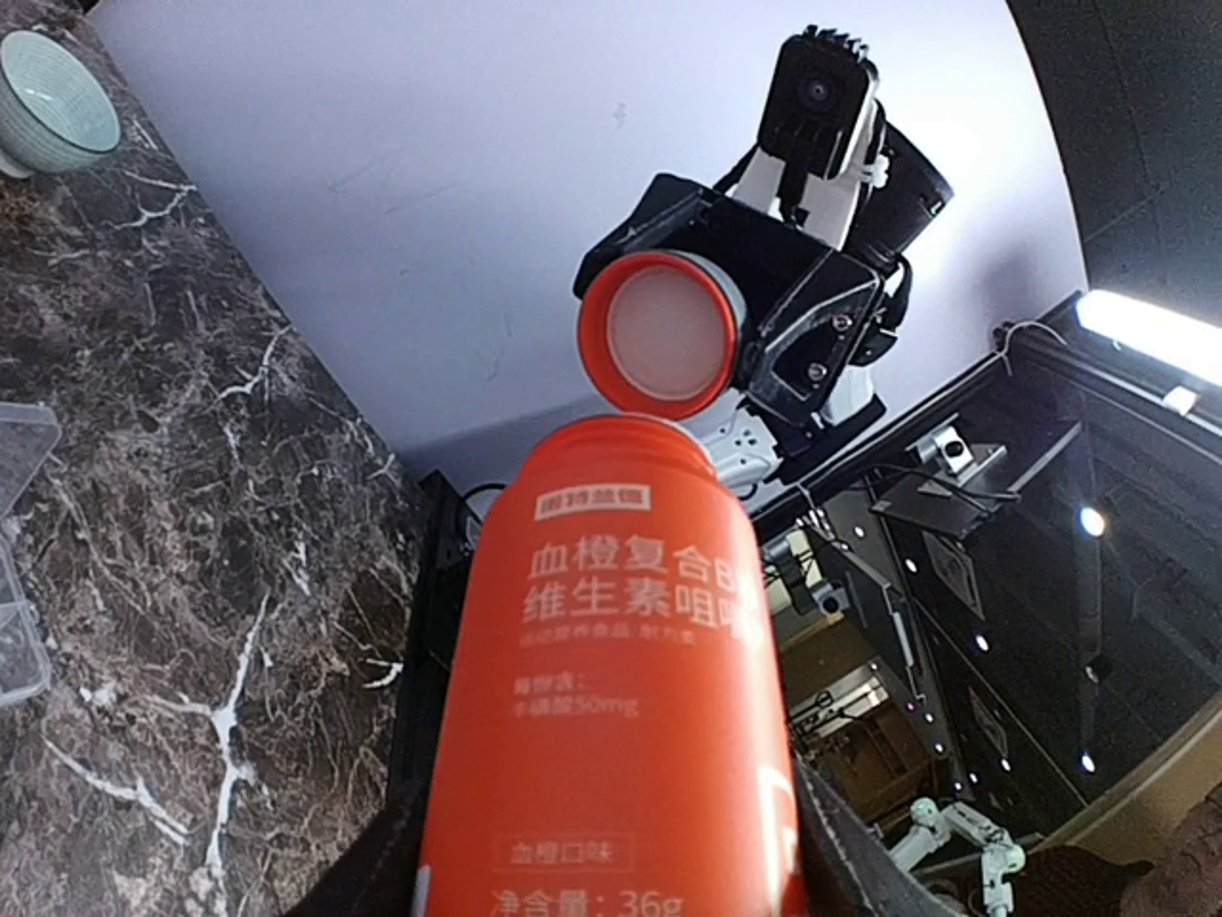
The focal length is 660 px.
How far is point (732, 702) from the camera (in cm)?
7.7
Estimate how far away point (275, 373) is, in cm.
50.3
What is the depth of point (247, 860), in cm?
21.9
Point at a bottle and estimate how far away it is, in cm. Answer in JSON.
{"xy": [613, 782], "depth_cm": 6.5}
